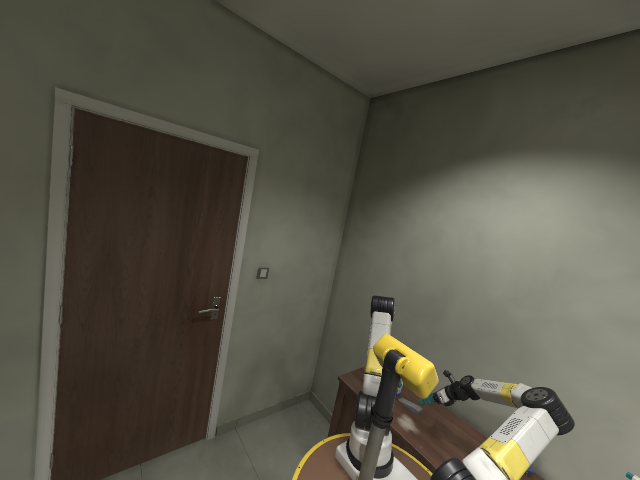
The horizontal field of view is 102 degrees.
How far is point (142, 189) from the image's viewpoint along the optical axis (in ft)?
4.341

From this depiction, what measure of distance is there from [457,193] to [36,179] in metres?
2.038

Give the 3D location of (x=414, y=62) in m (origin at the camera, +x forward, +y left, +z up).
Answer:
(1.525, -0.552, 1.036)

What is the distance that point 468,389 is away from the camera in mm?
1133

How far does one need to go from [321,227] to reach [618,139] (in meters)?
1.608

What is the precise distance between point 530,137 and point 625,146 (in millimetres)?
329

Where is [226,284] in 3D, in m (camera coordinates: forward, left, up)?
(1.709, 0.612, -0.291)

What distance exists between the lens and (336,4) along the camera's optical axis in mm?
1204

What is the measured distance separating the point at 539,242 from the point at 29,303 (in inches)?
92.08

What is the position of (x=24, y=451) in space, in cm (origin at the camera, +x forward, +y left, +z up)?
(126.5, 143.2, -102.5)

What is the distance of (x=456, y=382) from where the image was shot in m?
1.206

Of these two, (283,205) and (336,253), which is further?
(336,253)

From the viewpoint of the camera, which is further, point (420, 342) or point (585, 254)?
point (420, 342)

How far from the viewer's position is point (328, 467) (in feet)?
2.996

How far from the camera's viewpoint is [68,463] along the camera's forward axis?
139.0cm

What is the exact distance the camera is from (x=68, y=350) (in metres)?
1.285

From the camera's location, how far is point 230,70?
4.742 ft

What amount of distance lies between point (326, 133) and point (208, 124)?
2.731ft

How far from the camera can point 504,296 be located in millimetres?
1317

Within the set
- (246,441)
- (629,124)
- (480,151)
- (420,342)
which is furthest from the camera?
(246,441)

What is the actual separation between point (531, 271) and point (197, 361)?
6.464 feet

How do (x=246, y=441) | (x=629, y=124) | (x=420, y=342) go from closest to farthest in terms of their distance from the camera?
(x=629, y=124) < (x=420, y=342) < (x=246, y=441)

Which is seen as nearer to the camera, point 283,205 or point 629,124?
point 629,124
